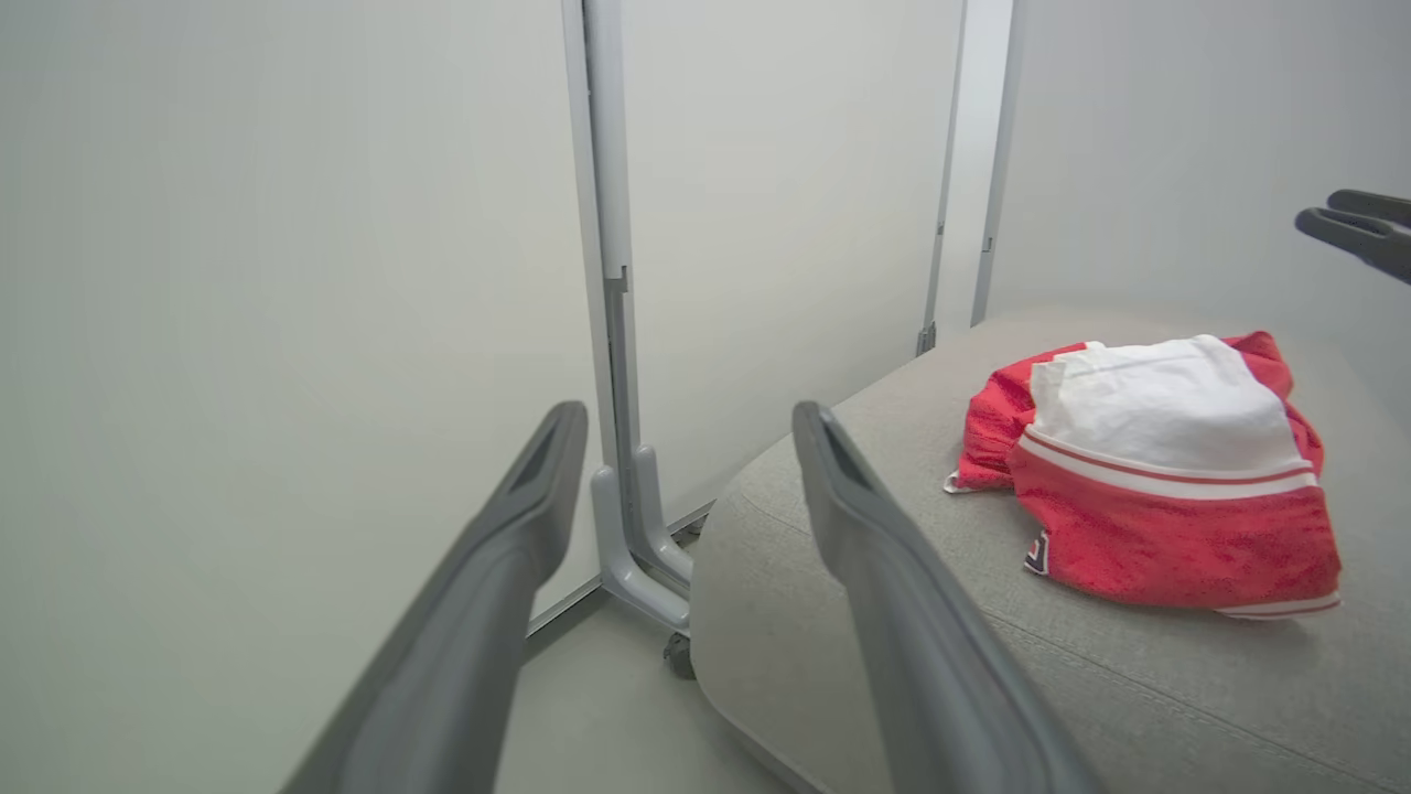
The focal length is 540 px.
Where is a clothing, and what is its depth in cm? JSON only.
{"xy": [1156, 496], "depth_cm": 30.5}
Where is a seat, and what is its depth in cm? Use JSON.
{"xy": [1103, 683], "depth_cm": 29.6}
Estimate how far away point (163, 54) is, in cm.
33.8
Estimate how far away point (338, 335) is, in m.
0.458
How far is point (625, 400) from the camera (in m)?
0.739
